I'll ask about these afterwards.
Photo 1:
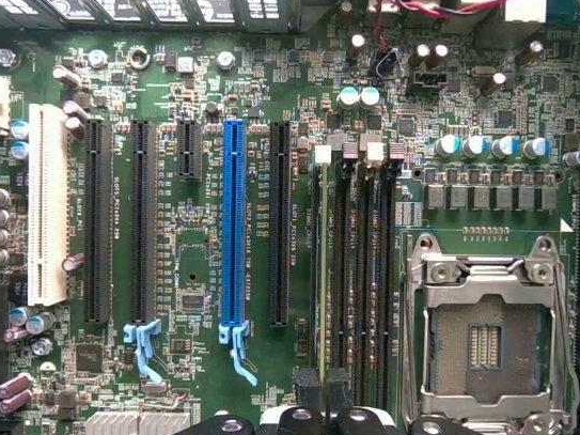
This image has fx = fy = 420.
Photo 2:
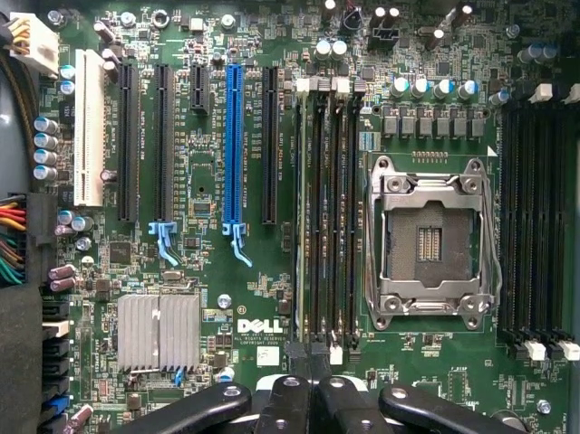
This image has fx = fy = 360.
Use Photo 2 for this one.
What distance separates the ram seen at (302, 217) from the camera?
~21 cm
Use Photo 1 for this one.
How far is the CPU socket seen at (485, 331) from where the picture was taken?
~19 cm
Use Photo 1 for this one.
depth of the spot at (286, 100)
~19 cm
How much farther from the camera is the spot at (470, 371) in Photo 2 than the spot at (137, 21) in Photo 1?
3 cm
